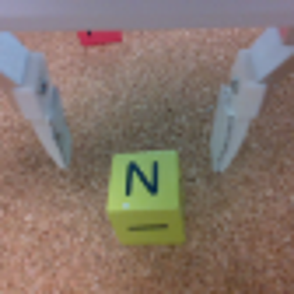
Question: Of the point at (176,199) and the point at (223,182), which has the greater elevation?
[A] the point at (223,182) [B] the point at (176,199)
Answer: [B] the point at (176,199)

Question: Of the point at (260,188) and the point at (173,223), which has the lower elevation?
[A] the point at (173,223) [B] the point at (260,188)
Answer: [B] the point at (260,188)

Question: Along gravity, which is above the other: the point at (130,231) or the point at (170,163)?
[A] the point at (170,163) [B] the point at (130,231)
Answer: [A] the point at (170,163)

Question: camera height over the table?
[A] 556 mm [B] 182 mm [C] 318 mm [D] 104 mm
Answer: [B] 182 mm

